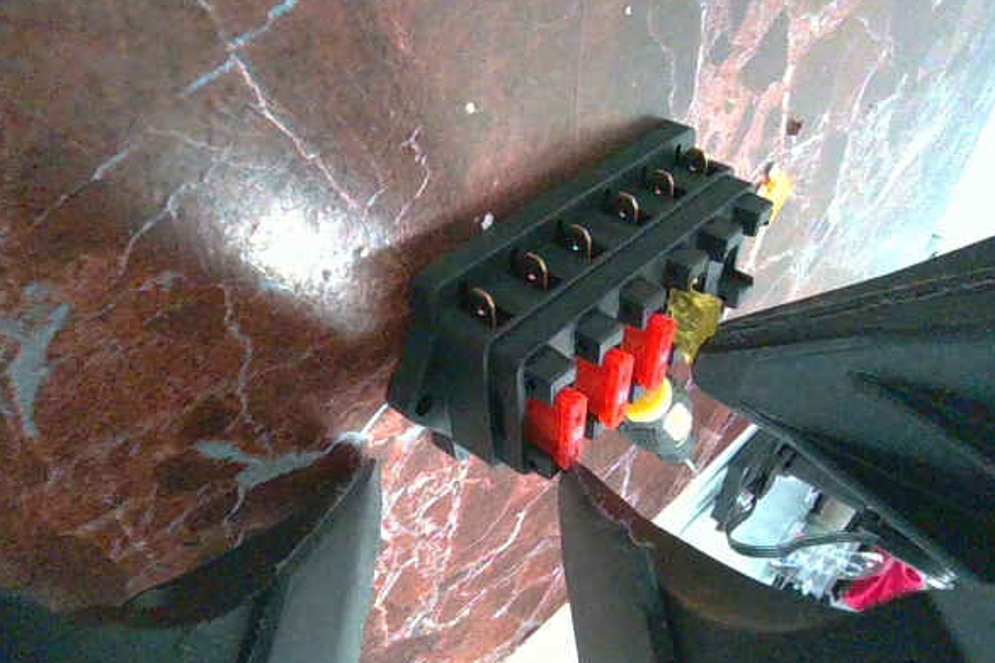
Tell me whether the red fuses is left or right of the end effector.
=> Right for the red fuses.
Project the fingertip-to-red fuses vector onto the approach axis: how long is it, in m?
=> 0.007 m forward.
